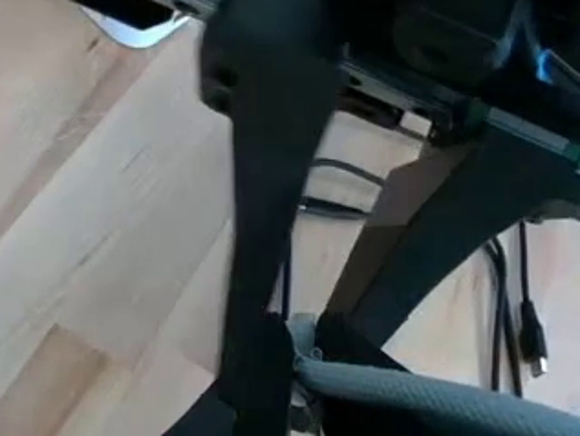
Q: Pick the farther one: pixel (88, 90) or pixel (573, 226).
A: pixel (573, 226)
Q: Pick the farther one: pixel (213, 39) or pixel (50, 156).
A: pixel (50, 156)
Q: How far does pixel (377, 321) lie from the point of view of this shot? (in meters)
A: 0.130 m
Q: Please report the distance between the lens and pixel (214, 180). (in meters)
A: 0.333 m
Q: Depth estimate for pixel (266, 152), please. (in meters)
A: 0.122 m
